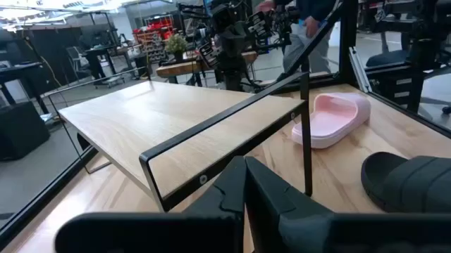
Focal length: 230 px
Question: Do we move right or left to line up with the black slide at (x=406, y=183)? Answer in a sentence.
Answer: To bring the tool in line with the black slide at (x=406, y=183), nudge it right.

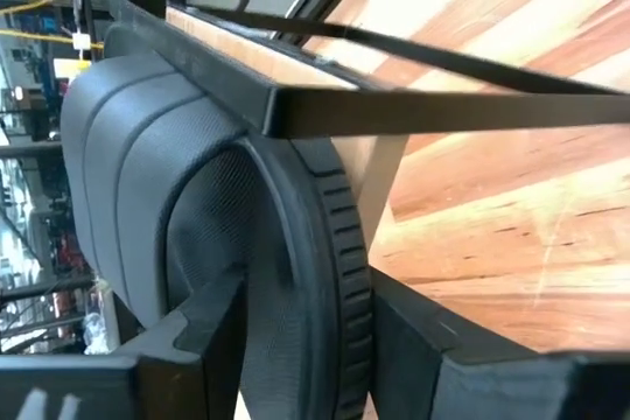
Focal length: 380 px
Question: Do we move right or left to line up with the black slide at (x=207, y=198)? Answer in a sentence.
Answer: To bring the tool in line with the black slide at (x=207, y=198), nudge it left.

